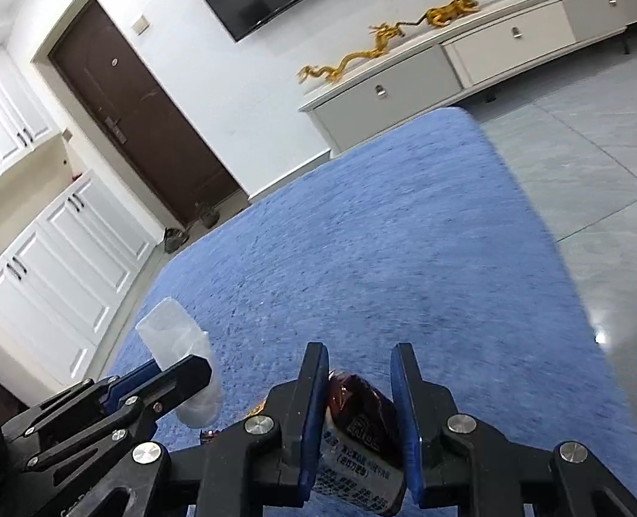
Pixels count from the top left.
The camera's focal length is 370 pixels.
(1) Which of the spot at x=244, y=170 or the spot at x=231, y=88 is the shorter distance from the camera?
Solution: In the comparison between the spot at x=244, y=170 and the spot at x=231, y=88, the closer to the camera is the spot at x=231, y=88.
(2) What's the camera's distance to the spot at x=577, y=136? No need to be exact.
Solution: The camera is separated from the spot at x=577, y=136 by 0.9 m.
(3) What's the range from the camera to the spot at x=449, y=228? No need to be exact.
Solution: From the viewpoint of this photo, the spot at x=449, y=228 is 0.3 m away.
(4) what depth is the spot at x=447, y=292 at
No need to be exact.
Solution: The camera depth at the spot at x=447, y=292 is 0.2 m.
(5) Could you estimate how far the spot at x=50, y=137 is from the camera? No need to be exact.
Solution: Measured from the camera, the spot at x=50, y=137 is 2.1 m away.
(6) What's the camera's distance to the spot at x=199, y=163? No need to be exact.
Solution: The camera sees the spot at x=199, y=163 at a depth of 2.6 m.
(7) Between the spot at x=449, y=228 and the spot at x=244, y=170, what's the distance? No need to be exact.
Solution: From the spot at x=449, y=228 to the spot at x=244, y=170 it is 1.8 m.
